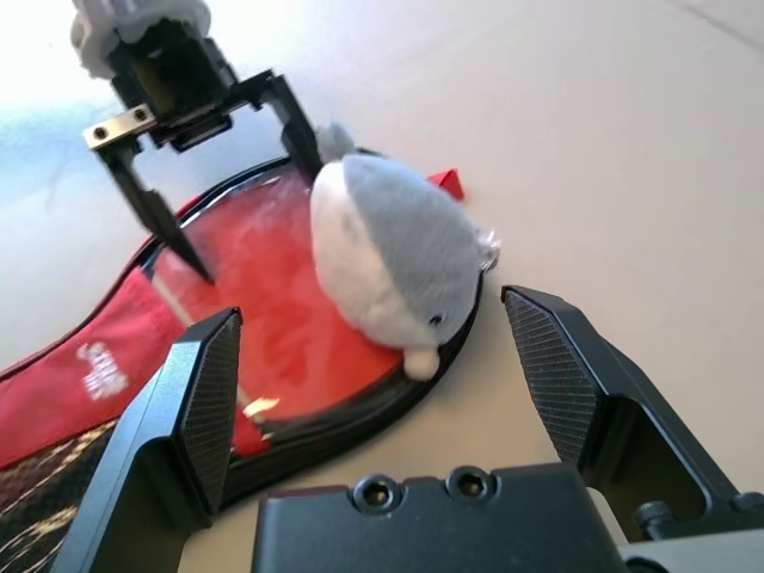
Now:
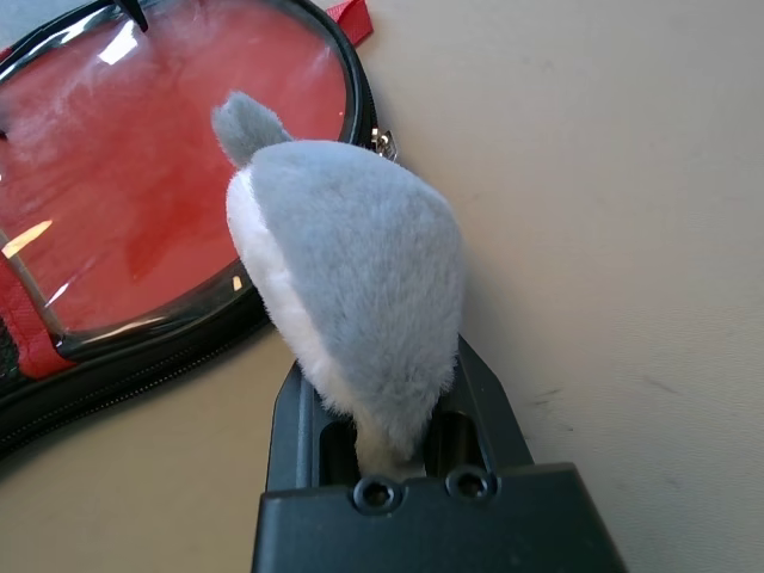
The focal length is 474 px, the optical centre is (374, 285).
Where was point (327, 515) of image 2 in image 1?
on the gripper
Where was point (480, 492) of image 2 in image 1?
on the gripper
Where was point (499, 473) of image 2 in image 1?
on the gripper
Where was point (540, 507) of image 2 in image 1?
on the gripper
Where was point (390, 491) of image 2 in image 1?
on the gripper
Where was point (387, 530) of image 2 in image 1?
on the gripper
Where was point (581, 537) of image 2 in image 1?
on the gripper
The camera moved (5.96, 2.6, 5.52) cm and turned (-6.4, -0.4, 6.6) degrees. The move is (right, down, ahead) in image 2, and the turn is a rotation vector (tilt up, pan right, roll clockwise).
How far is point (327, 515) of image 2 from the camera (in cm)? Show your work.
Same point in image 1: it moves with the camera, so can't triangulate
Depth ≈ 6.2 cm
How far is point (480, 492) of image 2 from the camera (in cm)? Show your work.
Same point in image 1: it moves with the camera, so can't triangulate
Depth ≈ 6.5 cm
